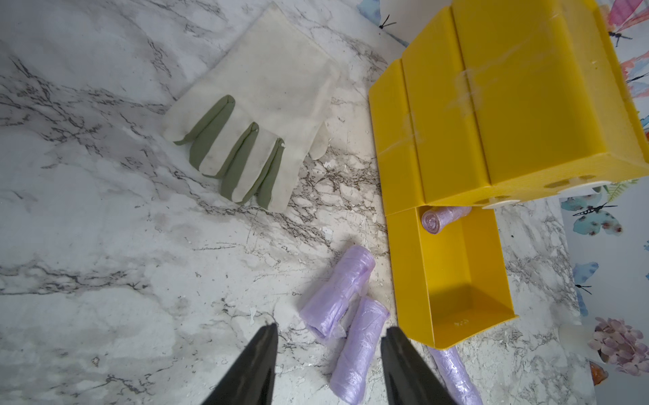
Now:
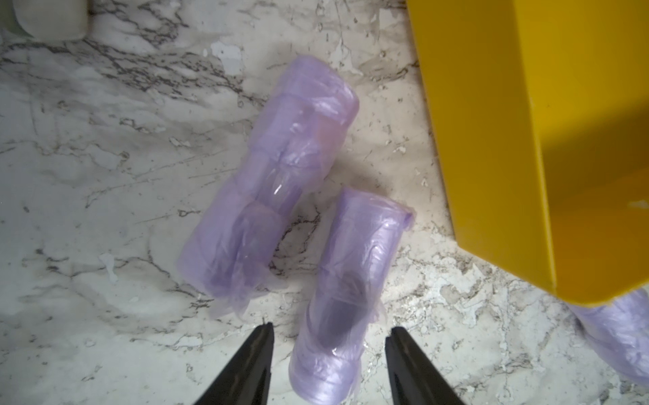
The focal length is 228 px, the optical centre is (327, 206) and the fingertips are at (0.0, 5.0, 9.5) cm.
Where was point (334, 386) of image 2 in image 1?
[357, 392]
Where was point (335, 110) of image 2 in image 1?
[370, 267]
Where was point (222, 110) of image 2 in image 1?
[321, 252]
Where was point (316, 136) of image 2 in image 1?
[363, 275]
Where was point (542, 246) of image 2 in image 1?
[430, 328]
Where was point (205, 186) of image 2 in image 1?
[306, 283]
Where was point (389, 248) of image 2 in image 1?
[381, 325]
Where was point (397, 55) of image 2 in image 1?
[382, 247]
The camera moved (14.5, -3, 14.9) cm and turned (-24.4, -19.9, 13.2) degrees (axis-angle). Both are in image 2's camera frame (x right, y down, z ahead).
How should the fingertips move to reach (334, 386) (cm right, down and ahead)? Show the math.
Same point in image 1: (357, 392)
Lens distortion: small
With the camera's turn undone = (357, 392) rotated by (24.4, 19.9, -13.2) degrees = (459, 261)
Disparity in x = 459 - 334 = 125 px
Pixels from centre = 459 - 327 = 132 px
Depth = (focal length * move right - pixels from centre * move ahead) / disparity = (228 * 14.5 - 132 * 14.9) / 125 = (3306 - 1966.8) / 125 = 1339.2 / 125 = 10.7 cm
Right of the camera: about 0.3 cm
Down from the camera: about 7.9 cm
From the fingertips = (right, down, depth) - fingertips = (0.3, 7.9, 10.7) - (0.0, 5.0, 9.5) = (0.3, 2.9, 1.2) cm
If I closed now, would that point be between the fingertips? no
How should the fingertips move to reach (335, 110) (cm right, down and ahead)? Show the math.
Same point in image 1: (370, 267)
Lens distortion: small
With the camera's turn undone = (370, 267) rotated by (24.4, 19.9, -13.2) degrees = (464, 146)
Disparity in x = 464 - 335 = 129 px
Pixels from centre = 464 - 327 = 137 px
Depth = (focal length * move right - pixels from centre * move ahead) / disparity = (228 * 14.5 - 137 * 14.9) / 129 = (3306 - 2041.3) / 129 = 1264.7 / 129 = 9.8 cm
Right of the camera: about 0.3 cm
Down from the camera: about -3.9 cm
From the fingertips = (right, down, depth) - fingertips = (0.3, -3.9, 9.8) - (0.0, 5.0, 9.5) = (0.3, -8.9, 0.3) cm
If I closed now, would that point be between the fingertips? no
